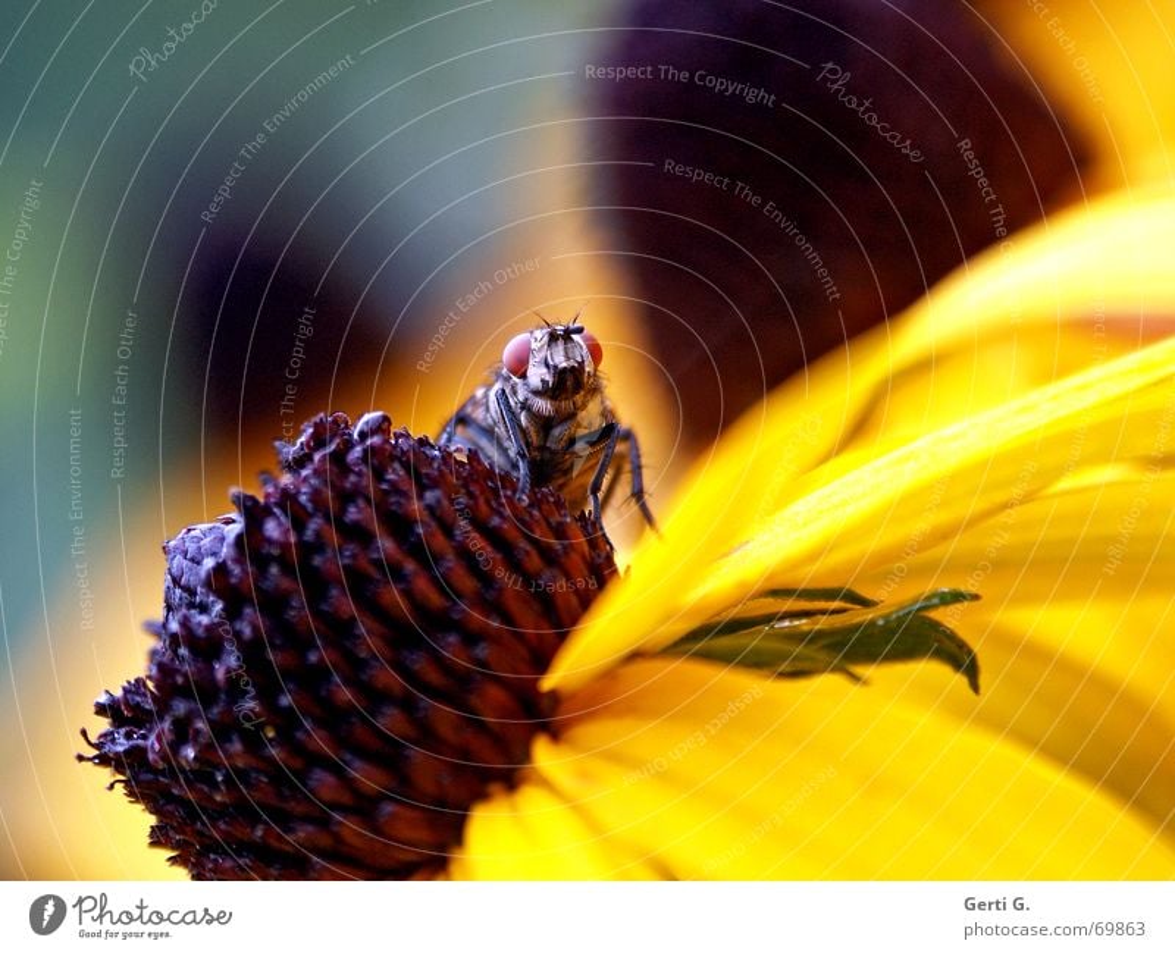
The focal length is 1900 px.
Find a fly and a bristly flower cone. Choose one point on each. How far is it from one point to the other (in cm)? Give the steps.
Fly: pixel (550, 420), depth ≈ 6.3 cm
Bristly flower cone: pixel (351, 660), depth ≈ 5.4 cm
Offset in the image plane ≈ 0.9 cm
Depth offset = 6.3 − 5.4 = 0.9 cm
Total distance = √(offset in the image plane² + depth offset²) = √(0.9² + 0.9²) = 1.3 cm
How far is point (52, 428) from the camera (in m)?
0.07
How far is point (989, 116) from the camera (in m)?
0.07
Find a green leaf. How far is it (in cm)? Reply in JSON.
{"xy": [836, 636], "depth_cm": 5.6}
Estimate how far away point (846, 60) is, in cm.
6.7
